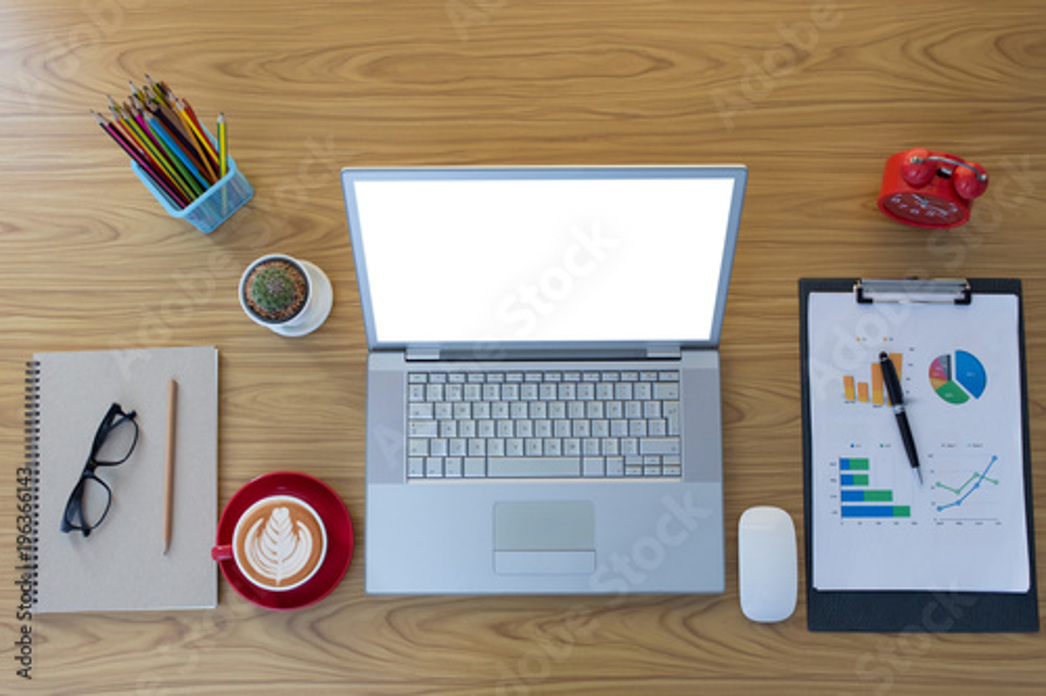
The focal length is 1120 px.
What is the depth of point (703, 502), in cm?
108.2
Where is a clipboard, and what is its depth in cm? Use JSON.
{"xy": [871, 471], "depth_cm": 111.4}
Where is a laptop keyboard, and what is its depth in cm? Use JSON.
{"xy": [544, 425], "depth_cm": 109.6}
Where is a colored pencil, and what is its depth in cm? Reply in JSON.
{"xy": [170, 465], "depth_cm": 111.8}
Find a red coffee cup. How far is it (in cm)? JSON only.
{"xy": [287, 540], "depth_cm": 107.5}
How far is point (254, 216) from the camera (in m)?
1.16
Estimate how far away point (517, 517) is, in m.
1.09
